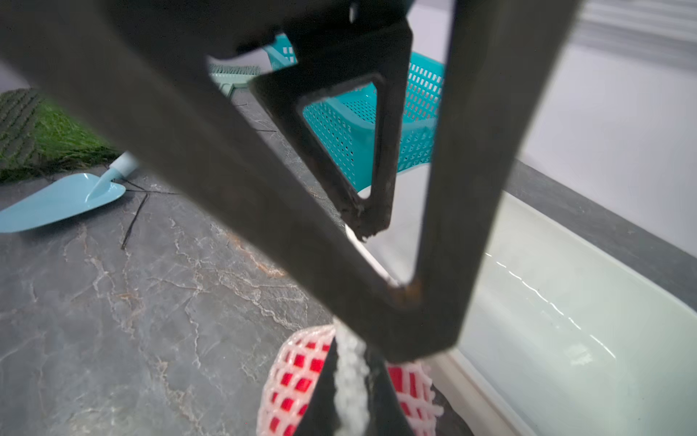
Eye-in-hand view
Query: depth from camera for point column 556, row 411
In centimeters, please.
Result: 16.8
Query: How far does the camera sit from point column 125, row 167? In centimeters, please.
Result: 27.8
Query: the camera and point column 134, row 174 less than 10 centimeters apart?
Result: No
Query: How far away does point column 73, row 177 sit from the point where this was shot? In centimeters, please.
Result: 26.2
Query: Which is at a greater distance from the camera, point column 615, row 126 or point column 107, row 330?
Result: point column 615, row 126
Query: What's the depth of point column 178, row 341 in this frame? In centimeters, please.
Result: 17.6
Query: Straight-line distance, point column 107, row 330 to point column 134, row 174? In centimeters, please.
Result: 18.8
